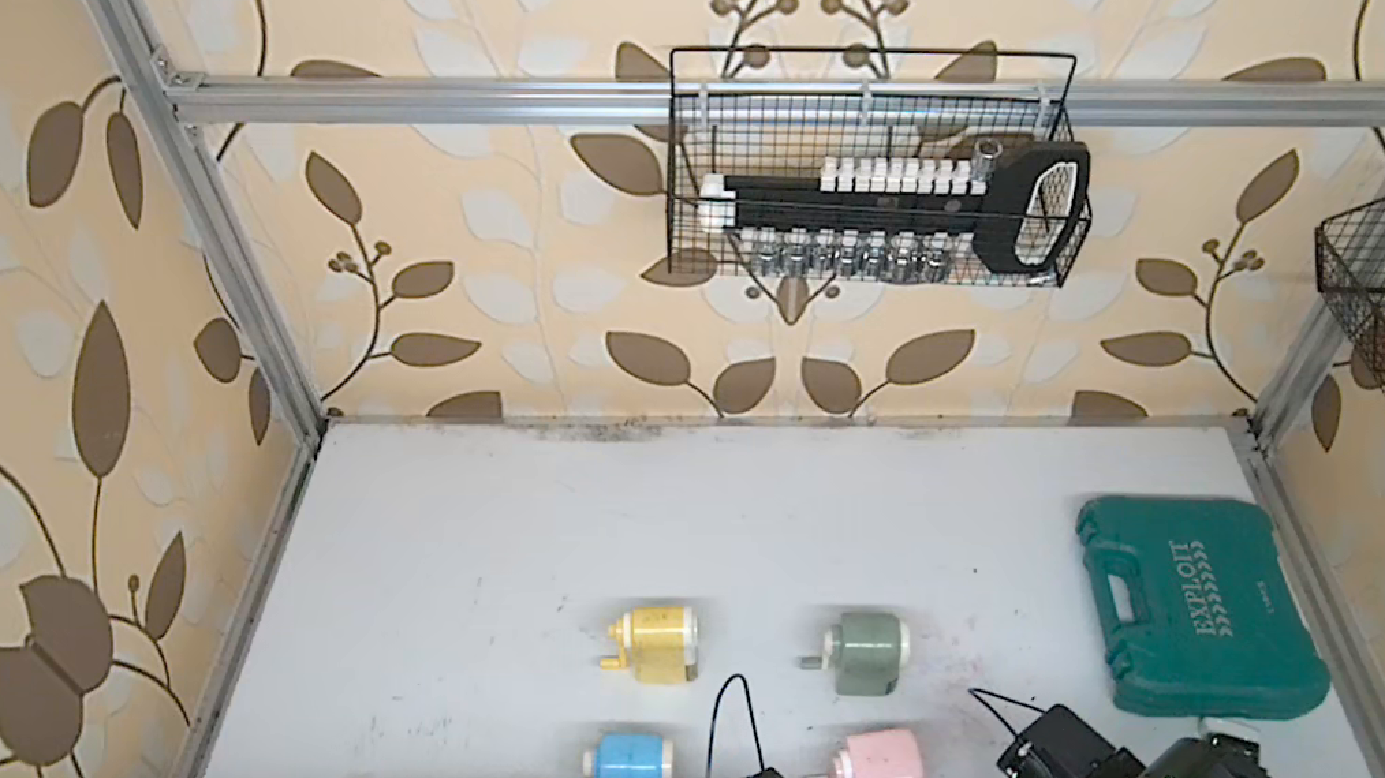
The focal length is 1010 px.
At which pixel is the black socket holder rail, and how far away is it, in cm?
(1023, 199), 84.6 cm
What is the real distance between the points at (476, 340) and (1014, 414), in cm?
66.1
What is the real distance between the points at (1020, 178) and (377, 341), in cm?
74.3
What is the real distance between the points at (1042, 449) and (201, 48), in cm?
97.1
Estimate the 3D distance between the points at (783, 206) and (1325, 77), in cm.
53.5
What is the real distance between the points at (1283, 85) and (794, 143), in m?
0.452
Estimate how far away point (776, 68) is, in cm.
92.3
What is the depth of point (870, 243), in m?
0.880
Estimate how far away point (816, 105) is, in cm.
91.8
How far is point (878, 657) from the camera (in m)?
0.943
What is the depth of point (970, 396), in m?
1.238
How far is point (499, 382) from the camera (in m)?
1.217
